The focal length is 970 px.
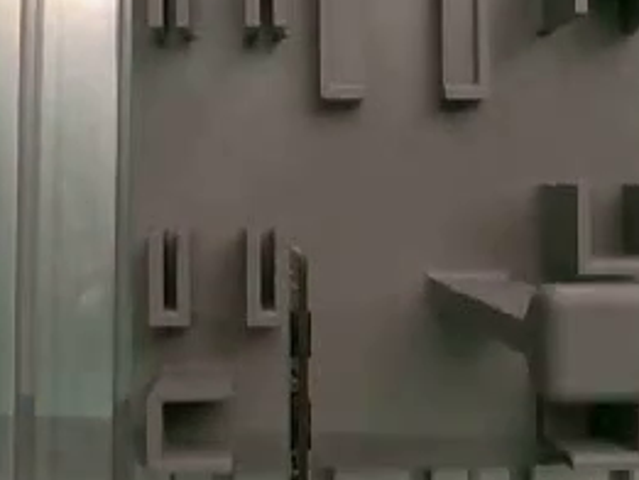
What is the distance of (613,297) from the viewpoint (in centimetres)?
25.1

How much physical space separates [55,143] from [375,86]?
12.8cm

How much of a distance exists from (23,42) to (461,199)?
18.3cm

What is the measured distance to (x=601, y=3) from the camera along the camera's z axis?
38.6 cm

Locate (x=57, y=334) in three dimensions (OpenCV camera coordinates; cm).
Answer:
(-10.4, 3.7, 37.9)

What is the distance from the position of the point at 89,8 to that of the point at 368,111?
117 mm

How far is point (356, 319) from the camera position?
38.3 cm

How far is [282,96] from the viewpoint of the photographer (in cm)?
37.6

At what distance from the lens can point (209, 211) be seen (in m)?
0.376

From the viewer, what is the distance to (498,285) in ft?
1.178

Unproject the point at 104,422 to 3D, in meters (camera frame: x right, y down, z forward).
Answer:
(-0.085, 0.072, 0.382)

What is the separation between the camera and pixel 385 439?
15.27 inches

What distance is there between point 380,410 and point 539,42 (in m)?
0.156

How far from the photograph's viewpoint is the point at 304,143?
37.8 cm

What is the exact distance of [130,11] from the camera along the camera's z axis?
14.57 inches

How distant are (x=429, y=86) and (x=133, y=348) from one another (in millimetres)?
155

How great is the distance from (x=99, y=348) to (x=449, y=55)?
0.581 feet

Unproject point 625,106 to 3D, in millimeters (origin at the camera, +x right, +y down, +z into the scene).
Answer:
(119, -53, 388)
